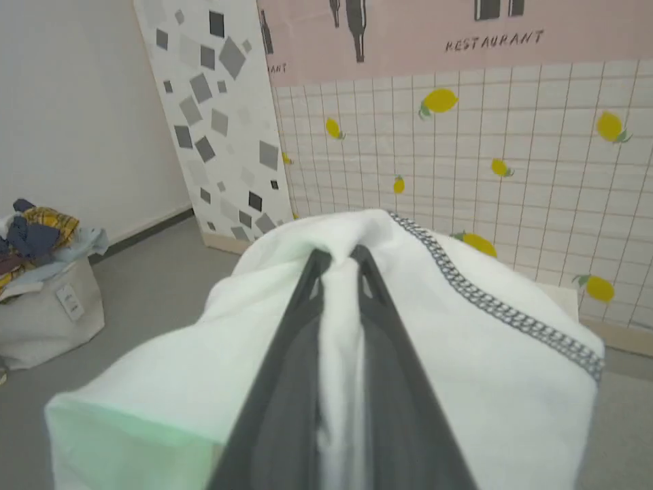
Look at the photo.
So how far away from us is the point at x=505, y=108 in this picture? Tell me briefly.

The depth of the point at x=505, y=108 is 0.656 m.

Is the point at x=9, y=187 more remote from the camera than the point at x=26, y=265?

Yep

What's the z-distance of the lemon-patterned tiled wall seen at x=573, y=171 from the camera? Use a full sentence.

In this image, the depth of the lemon-patterned tiled wall seen at x=573, y=171 is roughly 0.645 m.

How far from the camera would you say the point at x=370, y=79 is? Tell me briefly.

The point at x=370, y=79 is at a depth of 0.769 m.

The point at x=65, y=346 nearer to the lens than the point at x=75, y=190?

Yep

How much distance separates the camera from the point at x=310, y=175? Use a full sentence.

Looking through the camera, the point at x=310, y=175 is about 0.994 m away.

